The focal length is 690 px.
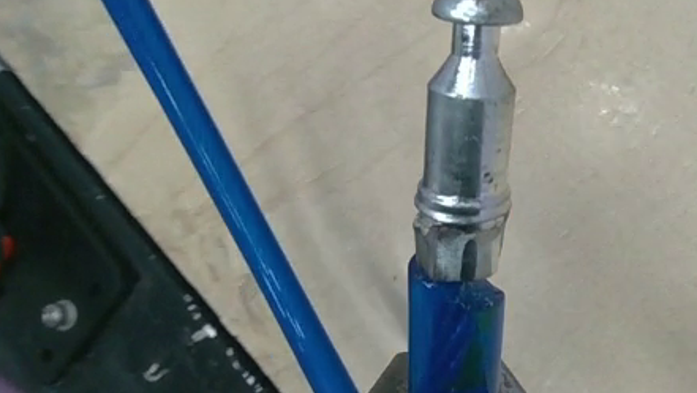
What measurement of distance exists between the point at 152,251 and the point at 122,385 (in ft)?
0.194

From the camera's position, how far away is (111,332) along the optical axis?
0.312m

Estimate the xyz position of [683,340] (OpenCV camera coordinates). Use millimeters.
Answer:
(105, 45, 200)

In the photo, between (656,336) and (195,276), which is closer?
(656,336)

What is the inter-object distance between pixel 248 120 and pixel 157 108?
0.048m

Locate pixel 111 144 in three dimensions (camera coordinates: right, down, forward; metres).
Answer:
(-0.102, -0.022, 0.326)

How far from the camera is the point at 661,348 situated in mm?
203

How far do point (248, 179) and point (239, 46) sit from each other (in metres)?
0.054

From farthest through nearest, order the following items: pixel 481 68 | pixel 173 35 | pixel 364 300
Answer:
1. pixel 173 35
2. pixel 364 300
3. pixel 481 68

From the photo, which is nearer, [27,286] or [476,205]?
[476,205]

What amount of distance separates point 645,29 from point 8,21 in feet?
0.970

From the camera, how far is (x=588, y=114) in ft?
0.726

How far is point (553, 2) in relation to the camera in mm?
230

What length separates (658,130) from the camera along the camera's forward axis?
20.9 cm

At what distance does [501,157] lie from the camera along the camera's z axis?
8.0 centimetres

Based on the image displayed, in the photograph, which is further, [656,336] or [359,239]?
[359,239]

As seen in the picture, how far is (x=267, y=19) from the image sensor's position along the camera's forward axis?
0.288 metres

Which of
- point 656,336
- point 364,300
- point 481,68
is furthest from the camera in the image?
point 364,300

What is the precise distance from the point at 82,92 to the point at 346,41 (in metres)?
0.136

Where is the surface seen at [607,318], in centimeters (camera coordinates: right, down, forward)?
(8.5, 3.9, 21.2)

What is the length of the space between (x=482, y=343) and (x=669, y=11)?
0.170 m

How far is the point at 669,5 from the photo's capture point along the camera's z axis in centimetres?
21.1

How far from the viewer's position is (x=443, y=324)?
0.087m
